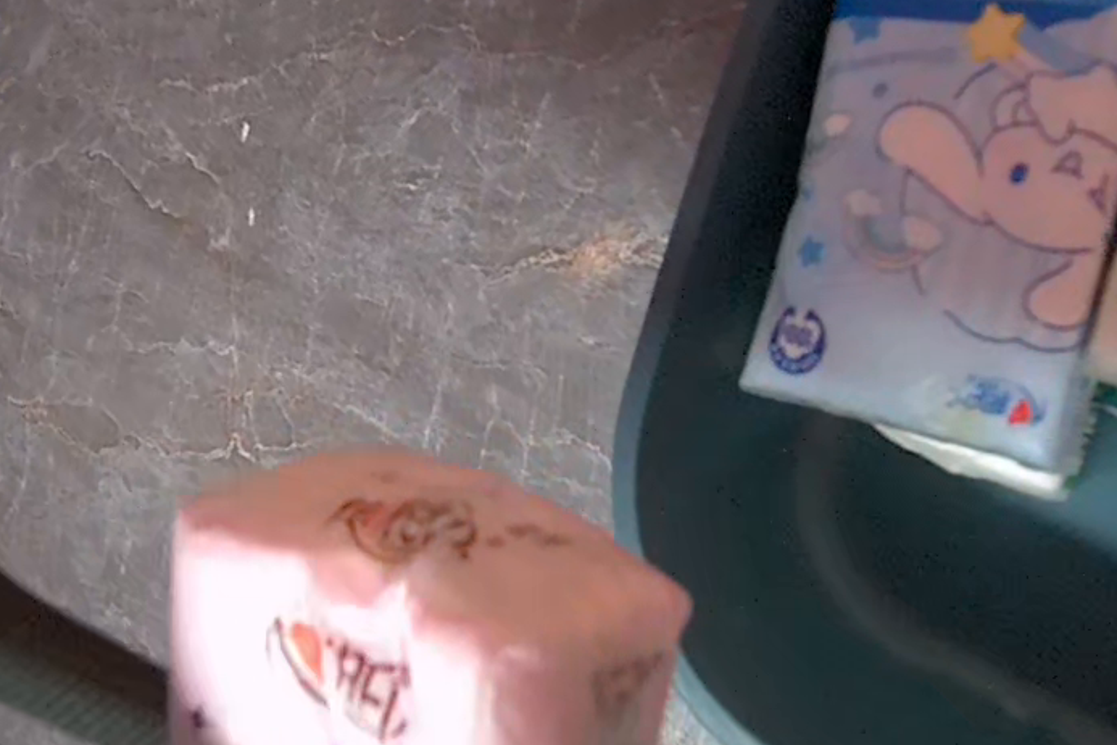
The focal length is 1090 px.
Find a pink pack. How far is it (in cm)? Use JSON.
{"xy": [419, 642], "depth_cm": 8.9}
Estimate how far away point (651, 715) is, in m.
0.09
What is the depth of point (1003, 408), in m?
0.17
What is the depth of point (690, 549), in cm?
20.5
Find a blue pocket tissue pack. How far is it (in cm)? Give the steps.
Pixel: (988, 58)
Edge pixels: (804, 149), (1113, 224)
Span in pixels = √((1113 - 804)² + (224 - 149)²) = 318 px
Real span ≈ 4.8 cm
Depth = focal length × real span / span in pixels = 1090 × 4.8 / 318 = 16.5 cm
